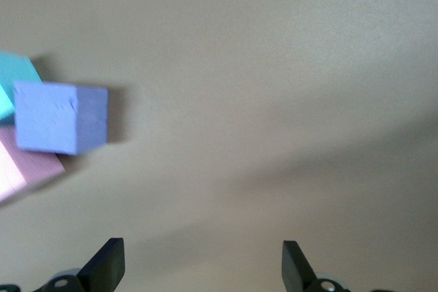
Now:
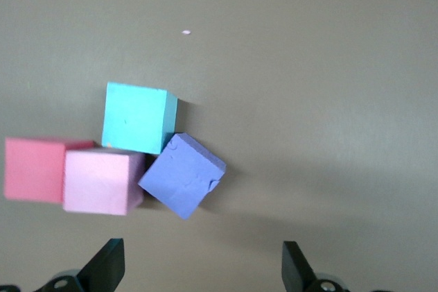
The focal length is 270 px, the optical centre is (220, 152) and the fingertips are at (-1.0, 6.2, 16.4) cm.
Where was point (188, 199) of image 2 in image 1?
[64, 133]
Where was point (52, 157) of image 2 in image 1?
out of view
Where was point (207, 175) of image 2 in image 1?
[64, 99]
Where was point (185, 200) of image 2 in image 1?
[63, 136]
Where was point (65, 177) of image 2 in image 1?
out of view
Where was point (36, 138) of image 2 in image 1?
out of view
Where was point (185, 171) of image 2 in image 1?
[45, 108]
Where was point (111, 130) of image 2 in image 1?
out of view
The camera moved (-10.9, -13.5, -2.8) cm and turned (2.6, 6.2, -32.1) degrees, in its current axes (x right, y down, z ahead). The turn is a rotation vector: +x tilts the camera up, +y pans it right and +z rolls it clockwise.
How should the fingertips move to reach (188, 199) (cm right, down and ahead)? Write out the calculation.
In image 1: (64, 133)
Lens distortion: small
Corrected for the turn = (64, 133) rotated by (-2.6, -6.2, 32.1) degrees = (59, 51)
Disparity in y = 51 - 199 = -148 px
Pixels from centre = 51 - 152 = -101 px
Depth = (focal length * move down - pixels from centre * move ahead) / disparity = (270 * (-13.5) - (-101) * (-2.8)) / (-148) = (-3645 - 282.8) / (-148) = -3927.8 / (-148) = 26.5 cm
Right of the camera = (x - centre x) * depth / focal length = (188 - 220) * 26.5 / 270 = -3.1 cm
Down from the camera = (y - centre y) * depth / focal length = (199 - 152) * 26.5 / 270 = 4.6 cm
From the fingertips = (right, down, depth) - fingertips = (-3.1, 4.6, 26.5) - (-1.0, 6.2, 16.4) = (-2.1, -1.6, 10.1) cm
Would the fingertips close on that exact spot? no
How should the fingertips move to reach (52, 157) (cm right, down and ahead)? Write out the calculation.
In image 1: out of view, so can't triangulate
Estimated depth ≈ 26.2 cm
Right of the camera ≈ -16.5 cm
Down from the camera ≈ 0.5 cm
From the fingertips = (right, down, depth) - fingertips = (-16.5, 0.5, 26.2) - (-1.0, 6.2, 16.4) = (-15.5, -5.7, 9.8) cm
Would the fingertips close on that exact spot? no
